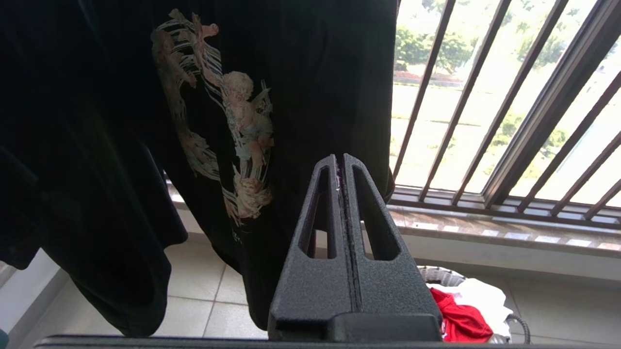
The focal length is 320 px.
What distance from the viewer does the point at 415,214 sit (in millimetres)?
1246

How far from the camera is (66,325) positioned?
114.9cm

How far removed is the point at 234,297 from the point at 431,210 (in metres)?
0.856

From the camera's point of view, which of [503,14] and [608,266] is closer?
[503,14]

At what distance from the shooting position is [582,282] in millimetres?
1345

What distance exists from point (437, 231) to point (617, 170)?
2.130ft

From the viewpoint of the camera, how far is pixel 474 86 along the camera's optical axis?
927 millimetres

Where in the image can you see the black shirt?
(204, 121)

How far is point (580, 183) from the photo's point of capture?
43.87 inches

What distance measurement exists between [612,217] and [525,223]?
32.9 centimetres

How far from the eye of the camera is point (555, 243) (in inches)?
46.73

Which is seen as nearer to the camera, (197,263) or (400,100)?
(400,100)

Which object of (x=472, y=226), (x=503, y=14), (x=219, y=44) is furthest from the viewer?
(x=472, y=226)

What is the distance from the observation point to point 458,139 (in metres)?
1.073

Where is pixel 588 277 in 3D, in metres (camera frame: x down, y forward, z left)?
(0.424, 1.321, -1.185)

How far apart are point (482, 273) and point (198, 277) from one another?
122.4cm

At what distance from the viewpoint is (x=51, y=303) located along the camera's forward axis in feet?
3.932

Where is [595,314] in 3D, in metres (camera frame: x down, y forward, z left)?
(0.560, 1.276, -1.170)
